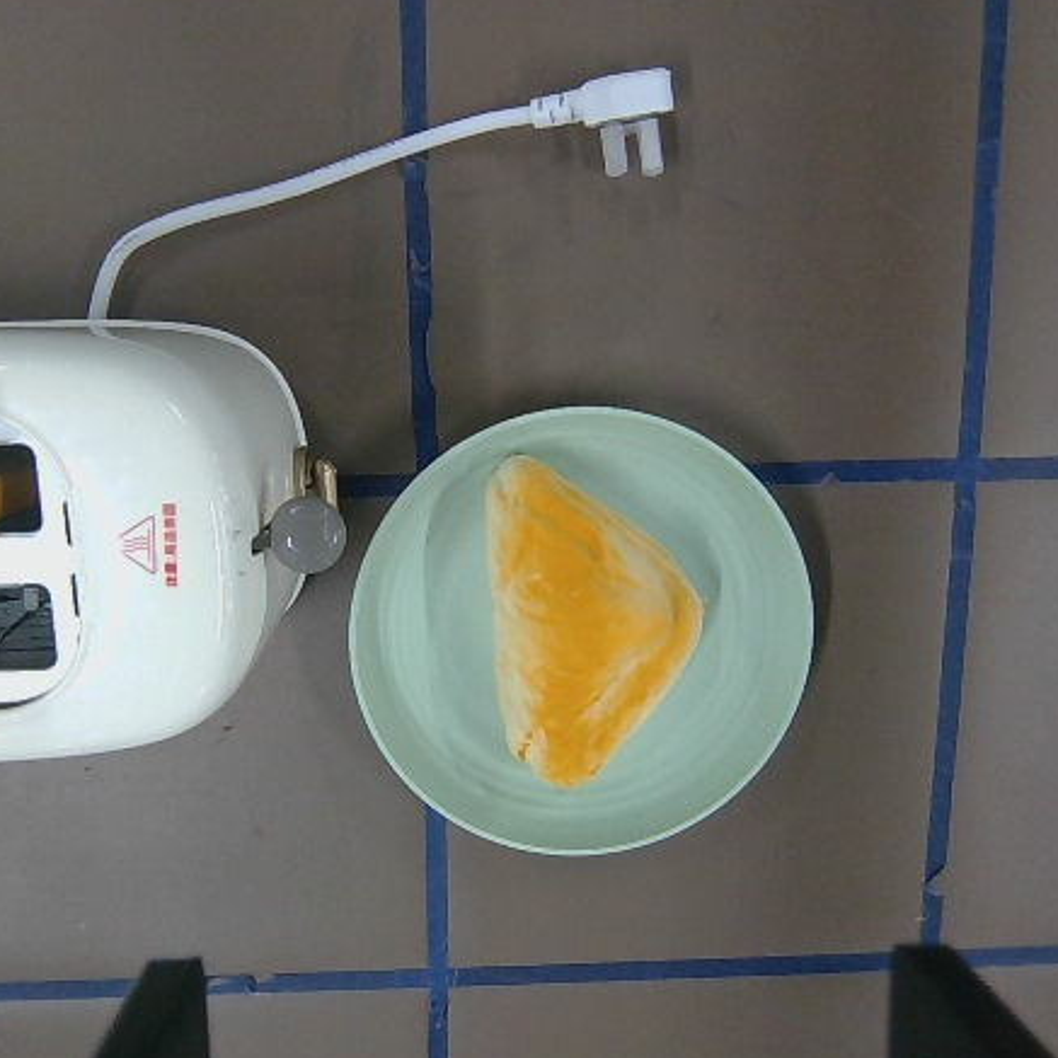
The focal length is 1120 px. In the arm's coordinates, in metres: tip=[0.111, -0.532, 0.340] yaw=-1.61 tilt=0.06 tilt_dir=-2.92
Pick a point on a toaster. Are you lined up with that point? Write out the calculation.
Toaster: at (90, 623)
Spot straight below the gripper: (475, 585)
Error right in the picture ~ -0.119 m
Error up in the picture ~ 0.017 m (measured parallel to the ground, though from here the point appears below the landing spot)
Picture right, in the arm's axes = (cos(yaw), sin(yaw)) = (cos(-1.61), sin(-1.61)) = (-0.039, -0.999)
Picture up, in the arm's axes = (-sin(yaw), cos(yaw)) = (0.999, -0.039)
Move = error right * picture right + error up * picture up = -0.119 * (-0.039, -0.999) + 0.017 * (0.999, -0.039) = (0.022, 0.118) m
Goal = tip + move = (0.111, -0.532) + (0.022, 0.118) = (0.133, -0.414) m
Length of the move = sqrt(0.022**2 + 0.118**2) = 0.120 m
Lined up (within 0.02 m)? 0.120 >= 0.02, so no
